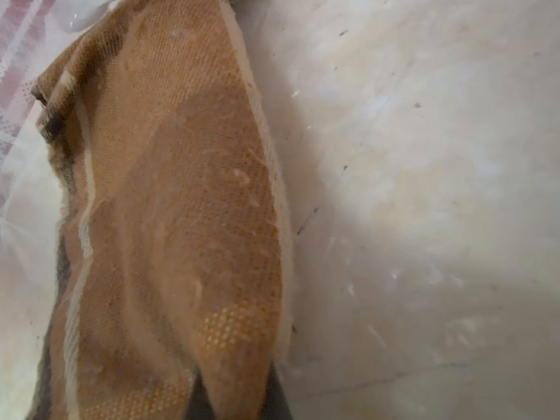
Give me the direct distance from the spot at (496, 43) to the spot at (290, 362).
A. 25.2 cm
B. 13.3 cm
B

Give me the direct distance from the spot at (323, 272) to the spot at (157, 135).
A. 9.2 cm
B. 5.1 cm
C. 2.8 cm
A

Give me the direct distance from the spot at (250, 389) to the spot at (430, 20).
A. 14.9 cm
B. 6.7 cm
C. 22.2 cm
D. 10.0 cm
A

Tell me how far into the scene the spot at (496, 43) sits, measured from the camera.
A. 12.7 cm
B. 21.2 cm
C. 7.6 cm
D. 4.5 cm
A

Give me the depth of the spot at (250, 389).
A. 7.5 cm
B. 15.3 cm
A

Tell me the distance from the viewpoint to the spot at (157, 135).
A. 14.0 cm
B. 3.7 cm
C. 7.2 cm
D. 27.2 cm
A

